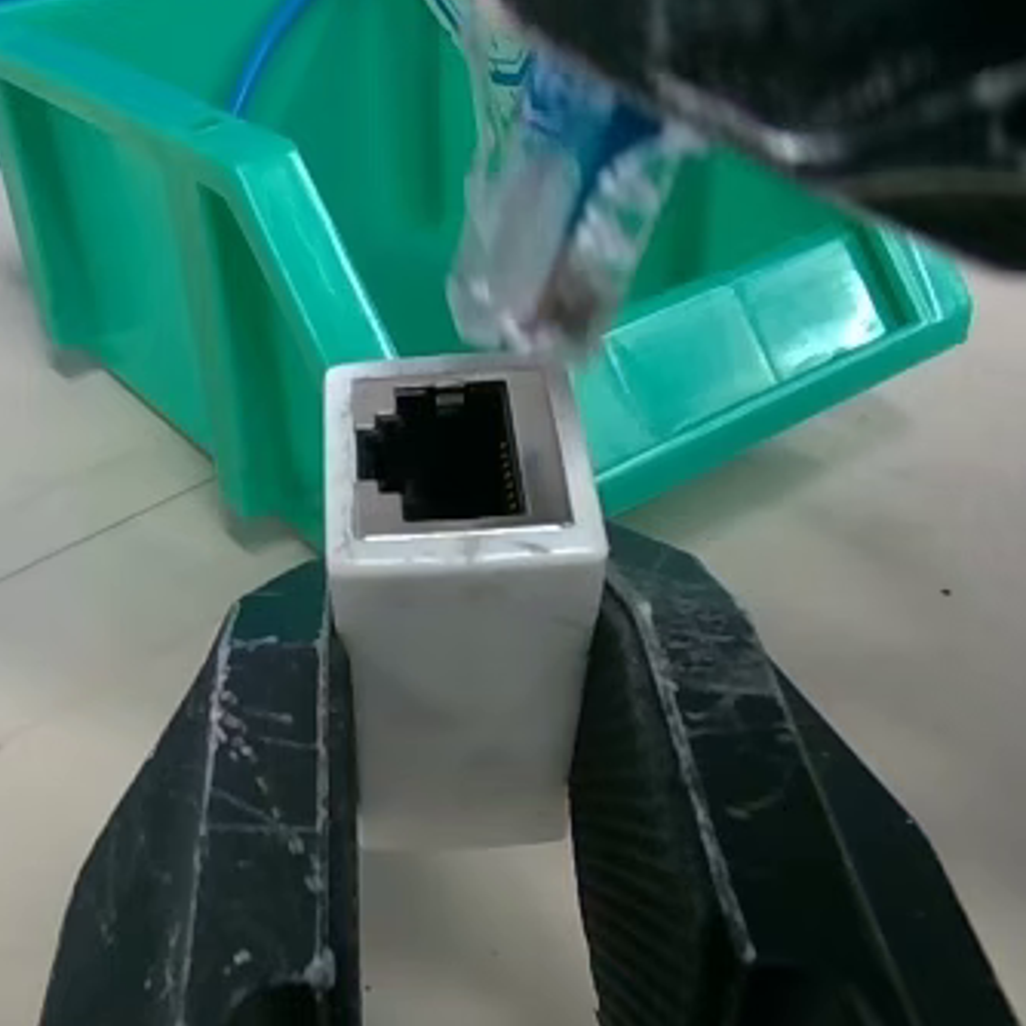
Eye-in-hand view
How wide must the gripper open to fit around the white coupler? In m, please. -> approx. 0.017 m
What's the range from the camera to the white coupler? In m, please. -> approx. 0.077 m
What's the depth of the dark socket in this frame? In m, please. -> approx. 0.087 m
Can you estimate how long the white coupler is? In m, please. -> approx. 0.037 m
